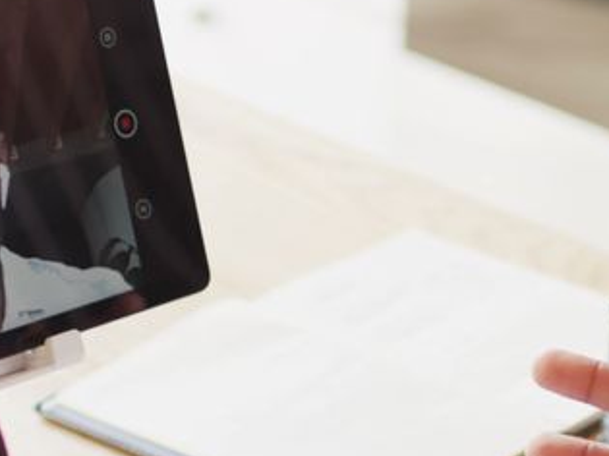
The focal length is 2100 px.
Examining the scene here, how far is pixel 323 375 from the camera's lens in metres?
1.49

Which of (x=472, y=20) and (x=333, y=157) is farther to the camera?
(x=472, y=20)

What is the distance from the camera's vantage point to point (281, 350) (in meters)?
1.52

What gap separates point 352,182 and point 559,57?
151cm

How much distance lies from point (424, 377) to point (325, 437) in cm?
11

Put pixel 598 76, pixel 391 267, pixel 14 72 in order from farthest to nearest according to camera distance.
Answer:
pixel 598 76 > pixel 391 267 > pixel 14 72

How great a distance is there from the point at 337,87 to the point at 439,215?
6.14ft

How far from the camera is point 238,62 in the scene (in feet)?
12.3

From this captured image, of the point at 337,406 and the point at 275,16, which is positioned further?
the point at 275,16

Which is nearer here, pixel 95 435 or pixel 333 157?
pixel 95 435

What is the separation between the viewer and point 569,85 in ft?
10.6

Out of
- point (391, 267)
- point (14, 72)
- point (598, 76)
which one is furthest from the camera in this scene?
point (598, 76)

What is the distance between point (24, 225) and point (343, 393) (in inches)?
11.5

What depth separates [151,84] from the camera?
1.33 m

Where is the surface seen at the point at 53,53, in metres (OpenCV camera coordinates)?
(-0.15, -0.11, 1.30)

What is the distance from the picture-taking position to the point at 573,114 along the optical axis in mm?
3235

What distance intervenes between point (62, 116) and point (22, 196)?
0.06m

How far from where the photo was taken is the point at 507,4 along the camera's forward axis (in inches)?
130

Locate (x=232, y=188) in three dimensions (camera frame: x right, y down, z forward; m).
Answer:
(-0.06, -0.03, 1.78)

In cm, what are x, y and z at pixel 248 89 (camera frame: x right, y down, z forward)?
(-10, -24, 374)

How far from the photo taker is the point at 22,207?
4.21ft

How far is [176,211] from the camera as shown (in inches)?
53.4

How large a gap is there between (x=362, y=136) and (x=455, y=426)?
214 centimetres
